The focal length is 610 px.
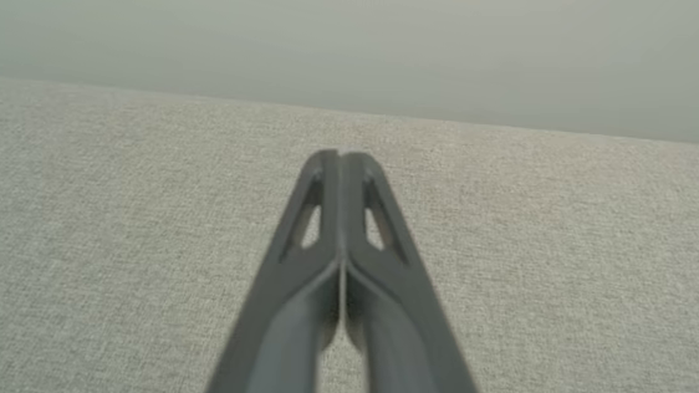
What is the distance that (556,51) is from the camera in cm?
54.6

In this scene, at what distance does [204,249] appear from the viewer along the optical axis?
300mm

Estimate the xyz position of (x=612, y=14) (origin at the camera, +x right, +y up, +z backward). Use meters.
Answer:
(0.227, 0.157, -0.522)

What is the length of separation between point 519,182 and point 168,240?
19.9cm

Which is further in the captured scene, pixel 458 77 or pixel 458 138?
pixel 458 77

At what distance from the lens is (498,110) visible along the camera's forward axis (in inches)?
23.14

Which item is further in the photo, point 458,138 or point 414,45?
point 414,45

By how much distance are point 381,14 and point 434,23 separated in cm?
4.9

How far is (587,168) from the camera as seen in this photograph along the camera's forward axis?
381 millimetres

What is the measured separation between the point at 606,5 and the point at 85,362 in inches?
18.90

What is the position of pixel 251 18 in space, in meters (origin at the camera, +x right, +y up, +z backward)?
(-0.092, 0.167, -0.557)

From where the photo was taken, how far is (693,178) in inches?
15.18

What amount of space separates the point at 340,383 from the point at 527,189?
170 millimetres

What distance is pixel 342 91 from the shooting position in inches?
23.36

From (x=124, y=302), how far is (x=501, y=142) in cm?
24.5

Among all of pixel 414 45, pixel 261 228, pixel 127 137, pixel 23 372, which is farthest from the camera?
pixel 414 45

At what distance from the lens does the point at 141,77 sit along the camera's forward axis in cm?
61.2

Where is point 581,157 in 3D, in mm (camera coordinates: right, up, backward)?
(144, 25, -390)

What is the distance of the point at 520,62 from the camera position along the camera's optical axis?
555mm

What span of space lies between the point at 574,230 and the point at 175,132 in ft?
0.806

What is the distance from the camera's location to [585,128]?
0.591 m

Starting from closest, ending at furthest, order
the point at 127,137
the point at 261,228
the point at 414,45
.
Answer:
the point at 261,228 < the point at 127,137 < the point at 414,45

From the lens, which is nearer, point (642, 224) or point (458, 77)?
point (642, 224)
